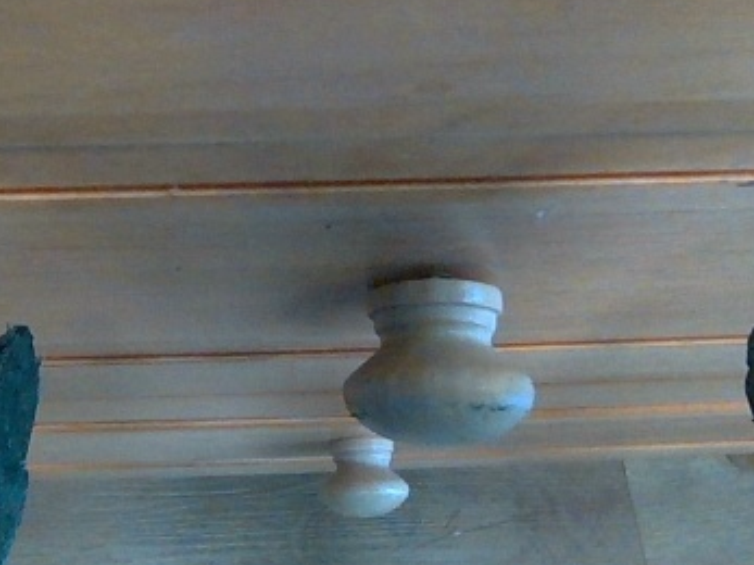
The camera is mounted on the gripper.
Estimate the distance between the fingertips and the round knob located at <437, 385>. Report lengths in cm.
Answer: ~1.2 centimetres
